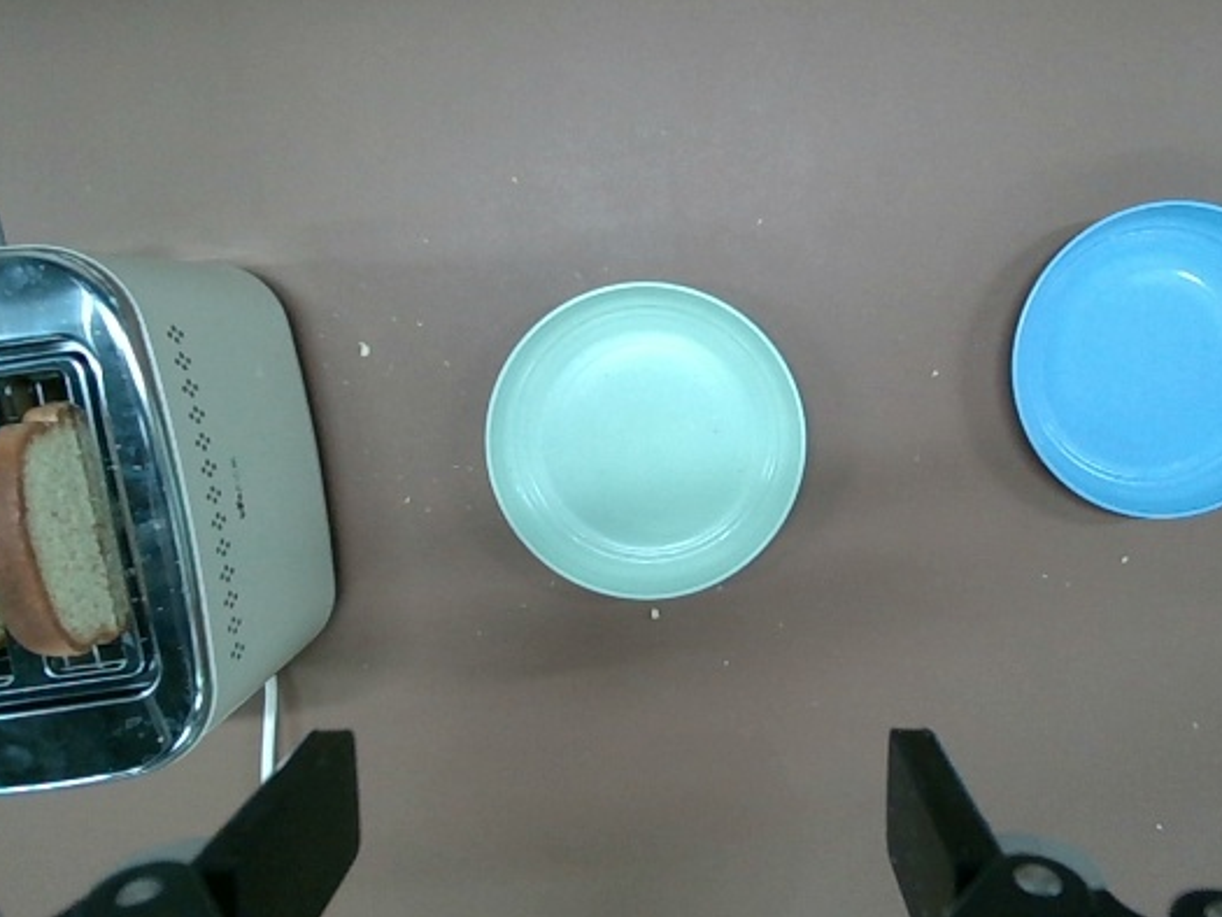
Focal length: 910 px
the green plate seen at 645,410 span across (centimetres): 19.8
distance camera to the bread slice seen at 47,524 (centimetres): 37.1
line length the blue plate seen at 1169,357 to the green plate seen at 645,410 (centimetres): 33.7
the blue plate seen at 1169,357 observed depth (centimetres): 57.3
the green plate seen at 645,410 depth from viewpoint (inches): 22.7
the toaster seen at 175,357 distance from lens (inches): 16.8
